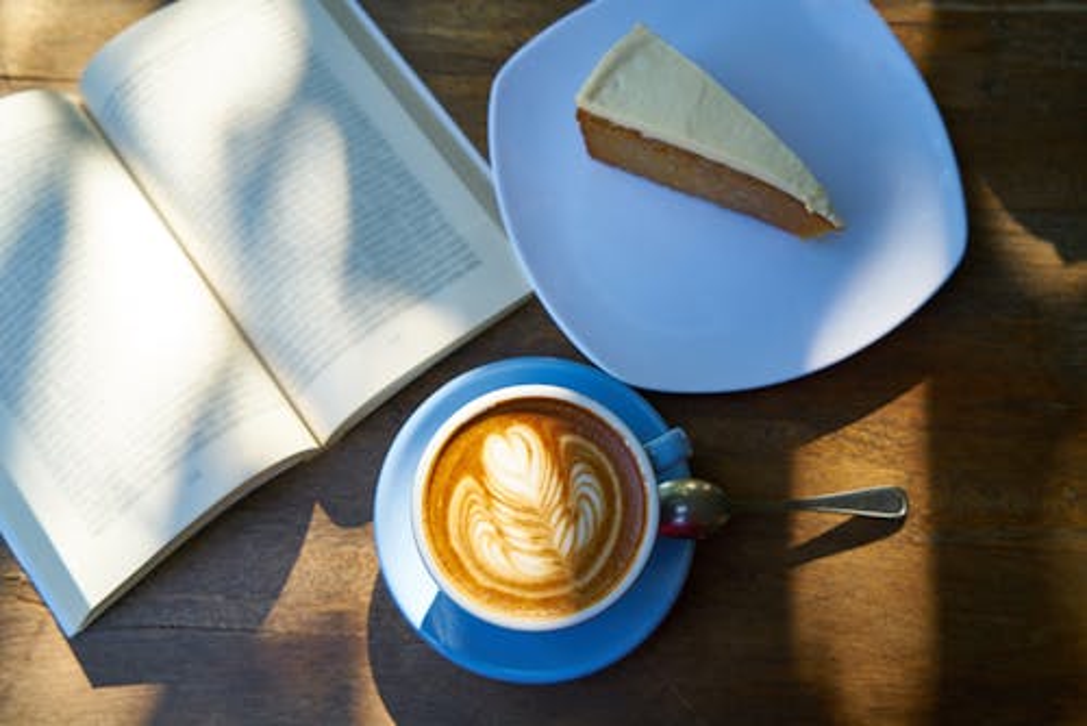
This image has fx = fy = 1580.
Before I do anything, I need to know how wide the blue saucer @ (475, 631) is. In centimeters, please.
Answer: Somewhere near 13.8 centimeters.
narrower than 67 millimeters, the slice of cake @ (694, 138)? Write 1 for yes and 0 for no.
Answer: 1
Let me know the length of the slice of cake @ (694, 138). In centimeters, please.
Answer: That's around 13.1 centimeters.
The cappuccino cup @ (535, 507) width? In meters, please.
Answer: 0.103 meters, roughly.
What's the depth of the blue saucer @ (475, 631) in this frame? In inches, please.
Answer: The depth is 26.8 inches.
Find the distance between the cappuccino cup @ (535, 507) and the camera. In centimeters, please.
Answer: It's roughly 66.3 centimeters from the lens.
